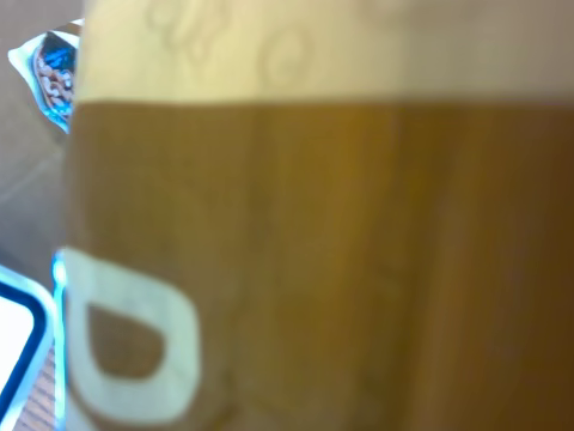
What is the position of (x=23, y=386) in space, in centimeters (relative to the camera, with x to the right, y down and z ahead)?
(-12.1, 7.8, 16.7)

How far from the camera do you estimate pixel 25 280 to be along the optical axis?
17.3 centimetres

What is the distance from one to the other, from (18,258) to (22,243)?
12 millimetres

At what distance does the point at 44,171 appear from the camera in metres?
0.213

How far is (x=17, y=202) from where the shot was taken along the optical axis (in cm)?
22.5

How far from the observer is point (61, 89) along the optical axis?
0.189 meters

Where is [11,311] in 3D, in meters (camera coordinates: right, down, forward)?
(-0.126, 0.044, 0.166)

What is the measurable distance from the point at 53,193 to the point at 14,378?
0.342ft

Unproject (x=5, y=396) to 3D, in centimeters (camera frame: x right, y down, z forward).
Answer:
(-12.4, 8.0, 16.0)

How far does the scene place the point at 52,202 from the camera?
0.728 ft

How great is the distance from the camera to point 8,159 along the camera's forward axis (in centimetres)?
21.3

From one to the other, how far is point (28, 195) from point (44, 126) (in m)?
0.050

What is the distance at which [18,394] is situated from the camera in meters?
0.164

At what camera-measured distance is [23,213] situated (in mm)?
228

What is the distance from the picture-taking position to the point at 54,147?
205 mm

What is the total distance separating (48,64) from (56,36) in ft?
0.049

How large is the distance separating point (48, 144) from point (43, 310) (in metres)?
0.091
